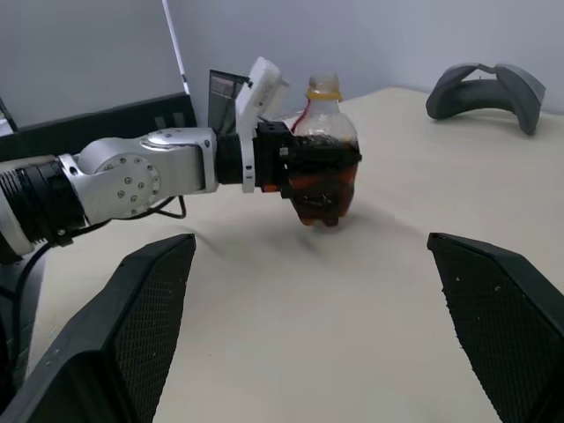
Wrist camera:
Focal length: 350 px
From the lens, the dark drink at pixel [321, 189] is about 34.1 cm away.
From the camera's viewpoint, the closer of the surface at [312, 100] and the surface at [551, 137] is the surface at [312, 100].
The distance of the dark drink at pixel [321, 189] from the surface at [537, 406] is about 28.4 cm.
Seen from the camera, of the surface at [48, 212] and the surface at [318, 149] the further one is the surface at [318, 149].
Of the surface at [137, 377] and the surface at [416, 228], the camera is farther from the surface at [416, 228].
